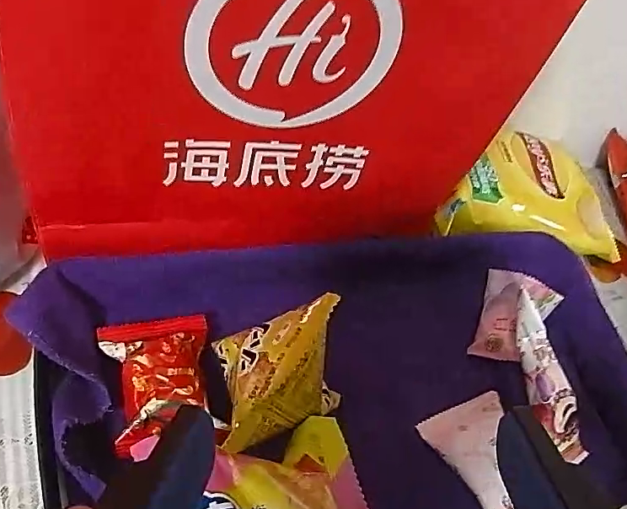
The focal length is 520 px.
I'd like to know which is nearer the camera: the red candy packet seen at (159,371) or the purple cloth-lined tray seen at (408,337).

It's the red candy packet.

Camera distance of the yellow triangular packet seen at (277,371)? Round it.

The yellow triangular packet seen at (277,371) sits about 20 cm away.

Of the surface at (618,282) and the red paper bag seen at (265,34), is the latter farther from the camera?

No

the camera and the surface at (294,478) less than 8.7 cm apart?

No

Does the surface at (233,275) or the surface at (549,275) sit farther from the camera?

The more distant is the surface at (549,275).

How much further from the camera does the surface at (591,172) appear to be than the surface at (570,474)? Round it.

The surface at (591,172) sits 41 cm further back.

So how far away from us is the surface at (265,52) in this picture? Round it.

The surface at (265,52) sits about 19 cm away.

